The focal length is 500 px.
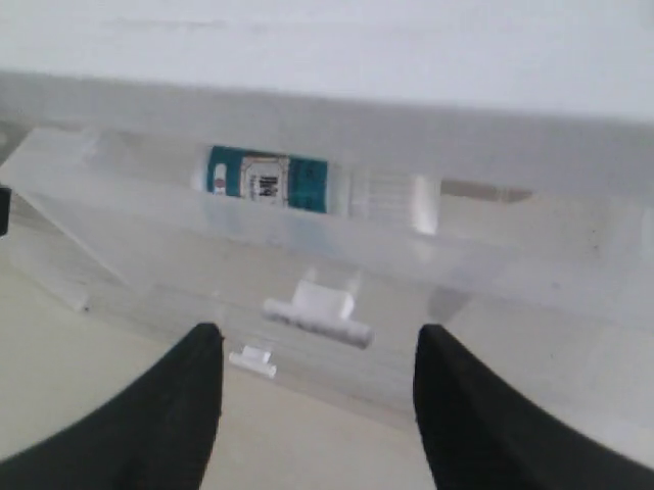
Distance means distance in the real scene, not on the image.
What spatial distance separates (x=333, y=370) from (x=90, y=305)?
200mm

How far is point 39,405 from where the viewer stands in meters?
0.342

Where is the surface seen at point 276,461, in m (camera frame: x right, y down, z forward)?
(-0.027, 0.134, 0.284)

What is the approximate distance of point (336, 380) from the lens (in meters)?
0.302

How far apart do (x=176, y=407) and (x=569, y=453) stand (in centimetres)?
5.9

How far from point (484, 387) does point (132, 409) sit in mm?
58

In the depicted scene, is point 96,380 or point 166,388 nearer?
point 166,388

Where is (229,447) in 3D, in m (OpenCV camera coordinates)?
(-0.056, 0.131, 0.295)

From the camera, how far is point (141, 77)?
0.113 meters

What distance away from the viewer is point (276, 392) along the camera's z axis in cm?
30.8

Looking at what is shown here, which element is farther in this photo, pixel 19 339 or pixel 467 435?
pixel 19 339

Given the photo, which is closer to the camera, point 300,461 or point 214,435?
point 214,435

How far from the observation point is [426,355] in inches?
4.31

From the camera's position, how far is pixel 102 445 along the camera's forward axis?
68mm

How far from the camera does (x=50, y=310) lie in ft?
1.277

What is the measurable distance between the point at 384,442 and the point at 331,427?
0.031m

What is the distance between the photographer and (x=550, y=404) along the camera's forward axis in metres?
0.276
